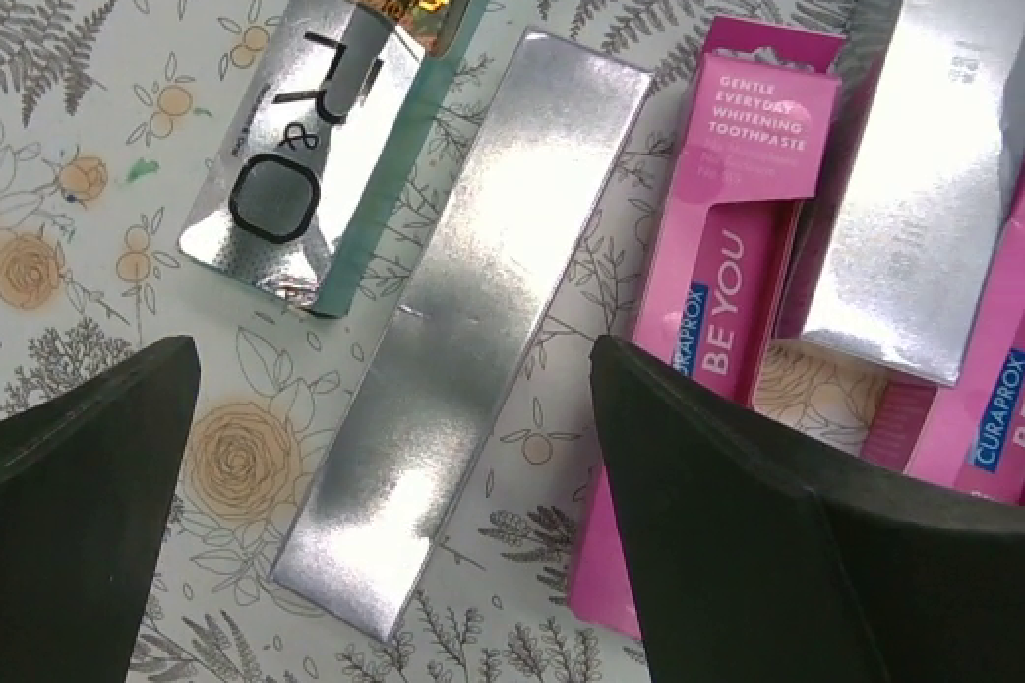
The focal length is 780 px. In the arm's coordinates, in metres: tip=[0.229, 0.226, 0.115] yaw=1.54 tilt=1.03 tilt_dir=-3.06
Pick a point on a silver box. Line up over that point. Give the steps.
Silver box: at (433, 388)
Spot straight below the gripper: (434, 358)
Offset right in the picture ~ -0.001 m
Offset up in the picture ~ -0.008 m
Picture right, in the arm's axes = (cos(yaw), sin(yaw)) = (cos(1.54), sin(1.54)) = (0.031, 1.000)
Picture up, in the arm's axes = (-sin(yaw), cos(yaw)) = (-1.000, 0.031)
Move = offset right * picture right + offset up * picture up = -0.001 * (0.031, 1.000) + (-0.008) * (-1.000, 0.031) = (0.008, -0.001) m
Goal = tip + move = (0.229, 0.226) + (0.008, -0.001) = (0.237, 0.225) m
Distance to move = sqrt(0.008**2 + (-0.001)**2) = 0.008 m
Lined up before the move (within 0.02 m)? 0.008 < 0.02, so yes
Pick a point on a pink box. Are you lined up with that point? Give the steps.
Pink box: at (748, 162)
Spot straight below the gripper: (434, 358)
Offset right in the picture ~ 0.084 m
Offset up in the picture ~ 0.053 m
Picture right, in the arm's axes = (cos(yaw), sin(yaw)) = (cos(1.54), sin(1.54)) = (0.031, 1.000)
Picture up, in the arm's axes = (-sin(yaw), cos(yaw)) = (-1.000, 0.031)
Move = offset right * picture right + offset up * picture up = 0.084 * (0.031, 1.000) + 0.053 * (-1.000, 0.031) = (-0.050, 0.086) m
Goal = tip + move = (0.229, 0.226) + (-0.050, 0.086) = (0.179, 0.312) m
Distance to move = sqrt((-0.050)**2 + 0.086**2) = 0.099 m
Lined up (within 0.02 m)? 0.099 >= 0.02, so no
